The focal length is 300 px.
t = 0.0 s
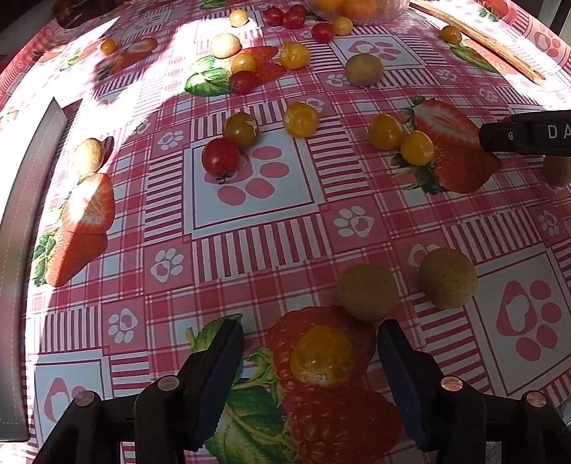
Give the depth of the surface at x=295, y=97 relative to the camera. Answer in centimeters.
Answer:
19.8 cm
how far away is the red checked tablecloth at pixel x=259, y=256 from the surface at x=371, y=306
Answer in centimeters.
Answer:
5.8 cm
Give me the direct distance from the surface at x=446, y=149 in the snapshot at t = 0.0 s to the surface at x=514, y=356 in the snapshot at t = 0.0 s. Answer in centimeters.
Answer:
12.8 cm
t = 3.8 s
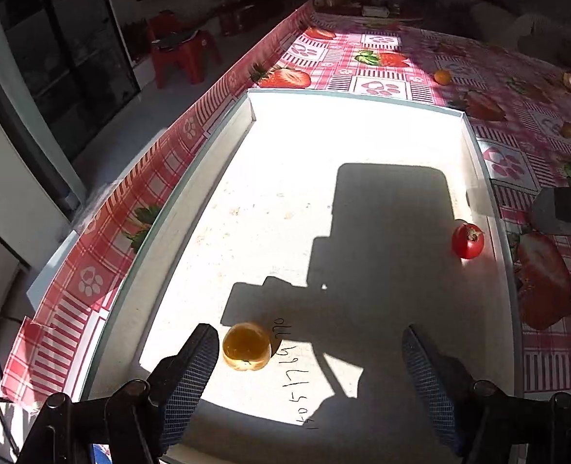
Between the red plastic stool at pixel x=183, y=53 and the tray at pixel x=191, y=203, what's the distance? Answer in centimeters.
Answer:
194.4 cm
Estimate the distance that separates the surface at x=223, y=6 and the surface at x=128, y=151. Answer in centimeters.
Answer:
238.1 cm
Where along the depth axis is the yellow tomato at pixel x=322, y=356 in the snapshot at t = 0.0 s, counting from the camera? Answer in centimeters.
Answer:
9.9 cm
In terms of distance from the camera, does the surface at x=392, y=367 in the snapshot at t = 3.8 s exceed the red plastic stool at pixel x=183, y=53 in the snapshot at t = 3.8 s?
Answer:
No
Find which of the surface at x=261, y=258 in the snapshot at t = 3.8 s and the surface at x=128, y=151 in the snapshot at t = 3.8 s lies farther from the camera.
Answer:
The surface at x=128, y=151 in the snapshot at t = 3.8 s
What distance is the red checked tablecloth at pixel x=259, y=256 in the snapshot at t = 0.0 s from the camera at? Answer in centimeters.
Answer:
14.2 cm
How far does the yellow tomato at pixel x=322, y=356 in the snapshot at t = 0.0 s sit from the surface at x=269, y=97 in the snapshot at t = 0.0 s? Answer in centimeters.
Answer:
17.6 cm
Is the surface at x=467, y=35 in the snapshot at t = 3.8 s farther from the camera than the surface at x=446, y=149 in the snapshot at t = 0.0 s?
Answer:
Yes
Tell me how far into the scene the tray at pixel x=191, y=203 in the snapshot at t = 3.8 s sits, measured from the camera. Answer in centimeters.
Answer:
21.0 cm
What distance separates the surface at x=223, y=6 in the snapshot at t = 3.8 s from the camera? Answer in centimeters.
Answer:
256.4 cm
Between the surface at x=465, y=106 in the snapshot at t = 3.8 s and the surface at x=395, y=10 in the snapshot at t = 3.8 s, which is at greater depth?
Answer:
The surface at x=395, y=10 in the snapshot at t = 3.8 s
